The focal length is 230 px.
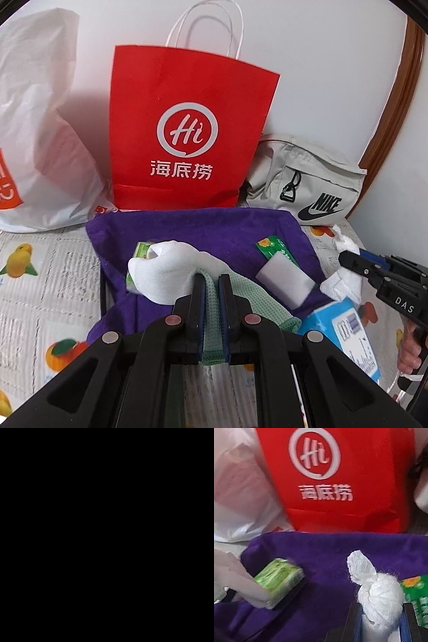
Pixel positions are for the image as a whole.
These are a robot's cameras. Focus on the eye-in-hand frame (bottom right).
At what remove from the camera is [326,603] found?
0.293 metres

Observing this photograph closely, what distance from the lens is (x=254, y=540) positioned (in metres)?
0.400

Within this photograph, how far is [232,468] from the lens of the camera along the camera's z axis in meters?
0.394

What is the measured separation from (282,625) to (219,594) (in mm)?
121

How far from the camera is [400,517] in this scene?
1.047ft

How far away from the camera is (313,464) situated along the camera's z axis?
1.080 ft

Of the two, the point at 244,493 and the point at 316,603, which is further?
the point at 244,493

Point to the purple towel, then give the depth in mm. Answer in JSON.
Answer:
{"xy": [325, 565], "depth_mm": 347}

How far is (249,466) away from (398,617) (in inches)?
16.05

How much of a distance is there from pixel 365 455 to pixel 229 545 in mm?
364

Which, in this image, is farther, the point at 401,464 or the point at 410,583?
the point at 401,464

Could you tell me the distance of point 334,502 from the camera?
35.4 cm

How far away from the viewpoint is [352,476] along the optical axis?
308 millimetres

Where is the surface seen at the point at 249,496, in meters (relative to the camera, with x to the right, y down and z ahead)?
(-0.139, -0.074, 0.422)

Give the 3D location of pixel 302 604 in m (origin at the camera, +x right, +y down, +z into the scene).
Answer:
(-0.028, 0.094, 0.303)

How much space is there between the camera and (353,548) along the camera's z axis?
336 mm

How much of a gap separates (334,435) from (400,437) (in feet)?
0.284

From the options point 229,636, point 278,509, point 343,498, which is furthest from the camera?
point 278,509
